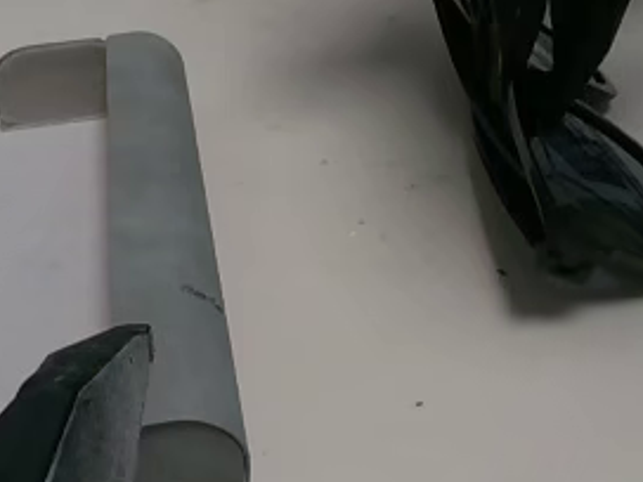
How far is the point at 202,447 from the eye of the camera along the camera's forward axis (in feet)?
0.53

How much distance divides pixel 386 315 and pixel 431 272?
18mm

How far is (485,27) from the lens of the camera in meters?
0.23

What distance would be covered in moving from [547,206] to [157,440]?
0.10 metres

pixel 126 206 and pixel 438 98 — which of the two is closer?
pixel 126 206

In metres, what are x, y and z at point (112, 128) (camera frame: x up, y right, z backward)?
(0.028, -0.051, -0.229)

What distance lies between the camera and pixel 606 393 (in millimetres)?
187

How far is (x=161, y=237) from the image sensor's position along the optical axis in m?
0.20

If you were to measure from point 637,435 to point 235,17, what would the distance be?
22.0cm

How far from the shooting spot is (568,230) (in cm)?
20.1

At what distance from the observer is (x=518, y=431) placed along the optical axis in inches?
7.12

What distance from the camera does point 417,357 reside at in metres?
0.20

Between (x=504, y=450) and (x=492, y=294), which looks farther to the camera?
(x=492, y=294)

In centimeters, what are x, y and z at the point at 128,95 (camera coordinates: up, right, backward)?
(3.7, -5.0, -24.0)

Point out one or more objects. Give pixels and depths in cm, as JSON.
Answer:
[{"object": "folded black plastic sunglasses", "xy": [573, 176], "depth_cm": 21.3}]

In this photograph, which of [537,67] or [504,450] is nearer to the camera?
[504,450]

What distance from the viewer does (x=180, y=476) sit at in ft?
0.54

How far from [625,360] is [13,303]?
0.455 ft
